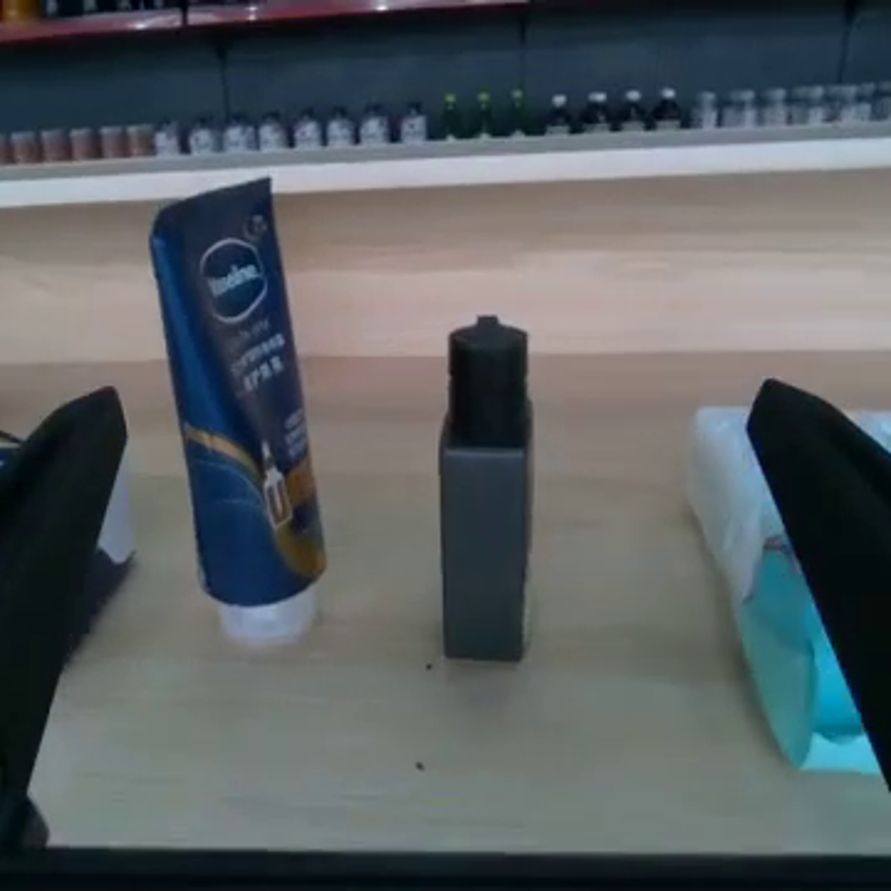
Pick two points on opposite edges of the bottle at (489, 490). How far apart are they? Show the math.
Actual span ≈ 3.7 cm
Edges: (441, 490), (530, 490)
Span in pixels = 530 − 441 = 89 px
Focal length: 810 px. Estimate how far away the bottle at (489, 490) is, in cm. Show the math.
Distance = focal length × actual span / span in pixels = 810 × 3.7 / 89 = 33.7 cm
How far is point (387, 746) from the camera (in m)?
0.361
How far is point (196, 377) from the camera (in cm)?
30.1
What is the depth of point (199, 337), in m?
0.295
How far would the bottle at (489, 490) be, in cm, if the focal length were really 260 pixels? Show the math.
Distance = focal length × actual span / span in pixels = 260 × 3.7 / 89 = 10.8 cm
